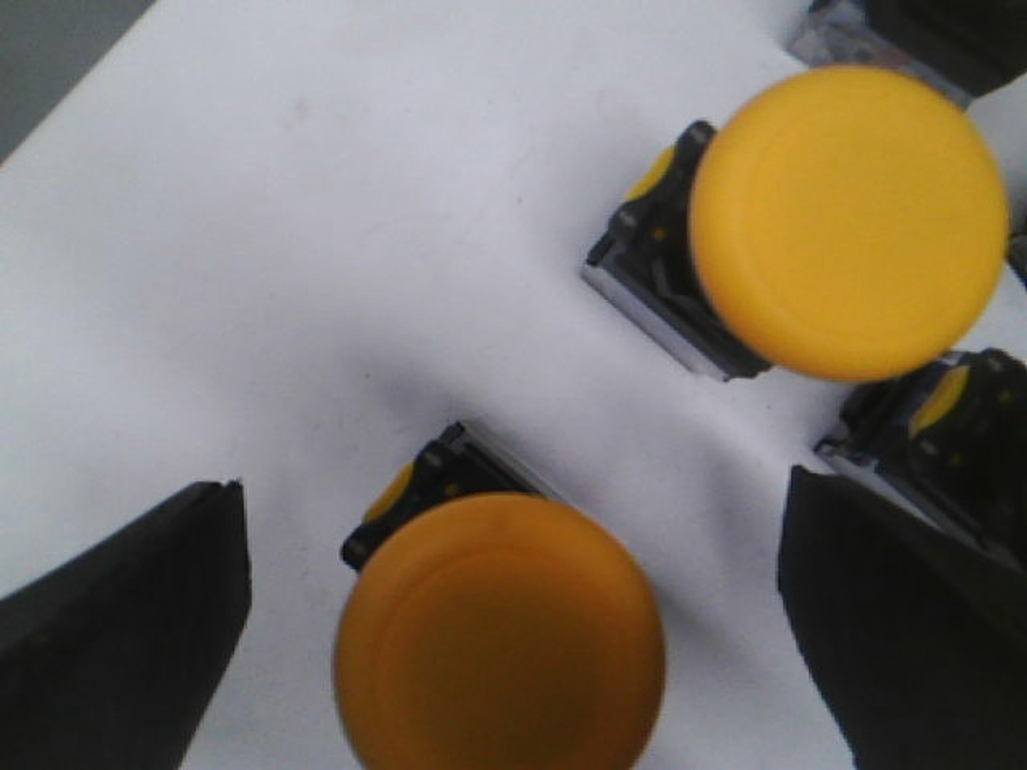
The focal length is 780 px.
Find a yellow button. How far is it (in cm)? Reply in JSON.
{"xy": [851, 220], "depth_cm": 9.3}
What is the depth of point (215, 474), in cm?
16.0
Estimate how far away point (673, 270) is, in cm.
12.5
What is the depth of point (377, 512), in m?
0.125
